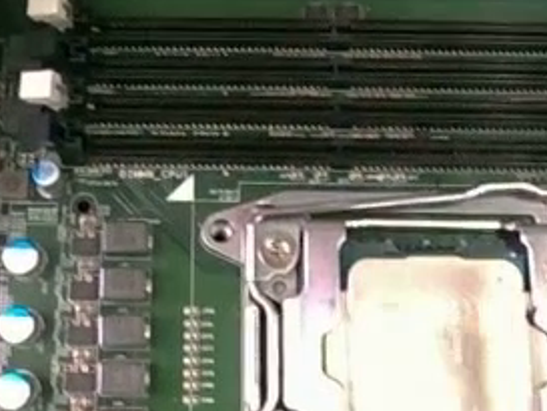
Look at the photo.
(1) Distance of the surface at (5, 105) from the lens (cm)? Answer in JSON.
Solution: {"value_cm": 18.4}
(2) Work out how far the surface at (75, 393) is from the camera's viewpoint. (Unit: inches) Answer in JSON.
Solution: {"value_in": 6.8}
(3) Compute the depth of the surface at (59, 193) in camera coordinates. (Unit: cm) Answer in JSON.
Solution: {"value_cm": 18.3}
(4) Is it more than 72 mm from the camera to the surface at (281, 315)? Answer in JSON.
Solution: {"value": true}
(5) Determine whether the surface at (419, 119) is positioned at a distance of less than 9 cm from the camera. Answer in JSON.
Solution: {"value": false}
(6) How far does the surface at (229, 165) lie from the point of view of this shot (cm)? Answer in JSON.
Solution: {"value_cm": 18.8}
